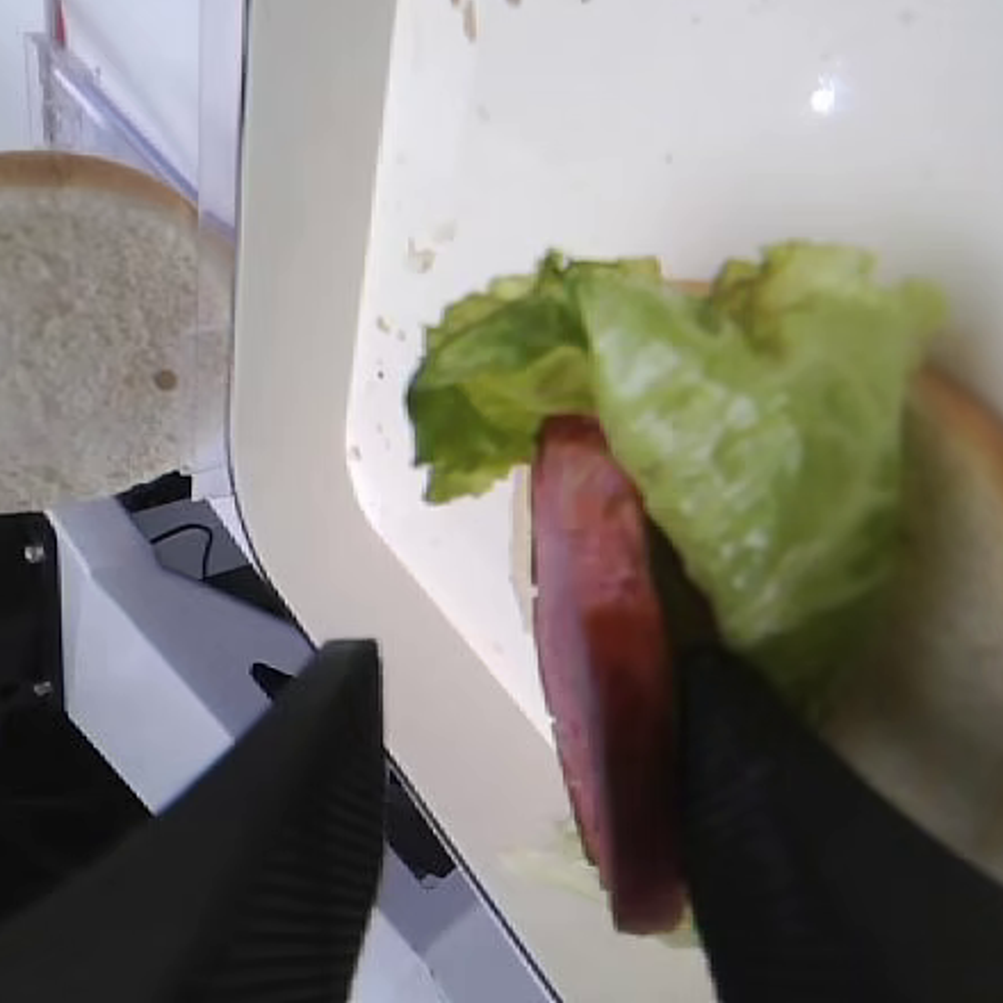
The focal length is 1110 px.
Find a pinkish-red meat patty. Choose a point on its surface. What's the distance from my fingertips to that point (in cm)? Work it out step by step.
Where the fingertips would meet: at (531, 729), depth ≈ 11.9 cm
Pinkish-red meat patty: at (600, 687), depth ≈ 11.4 cm
Ahead = object depth - fingertip depth = 11.4 - 11.9 = -0.5 cm
Right of the fingertips ≈ 0.7 cm
Down from the fingertips ≈ -0.6 cm
Straight-line distance = sqrt(ahead^2 + right^2 + down^2) = sqrt((-0.5)^2 + 0.7^2 + (-0.6)^2) = 1.0 cm
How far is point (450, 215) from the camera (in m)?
0.199
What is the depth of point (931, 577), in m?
0.119
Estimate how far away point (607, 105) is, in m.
0.161
